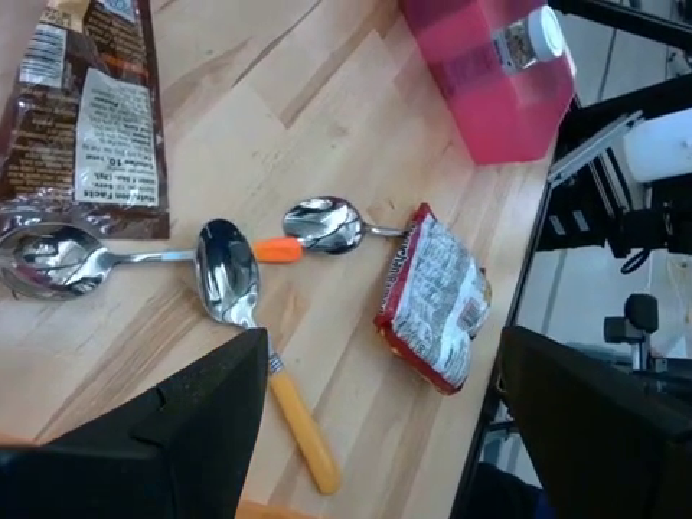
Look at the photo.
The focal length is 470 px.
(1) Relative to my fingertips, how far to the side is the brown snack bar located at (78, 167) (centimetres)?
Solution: left by 13 centimeters
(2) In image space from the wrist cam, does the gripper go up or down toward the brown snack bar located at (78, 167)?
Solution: up
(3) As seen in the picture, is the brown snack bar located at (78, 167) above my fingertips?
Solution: yes
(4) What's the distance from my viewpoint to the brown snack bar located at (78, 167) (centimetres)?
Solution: about 22 centimeters
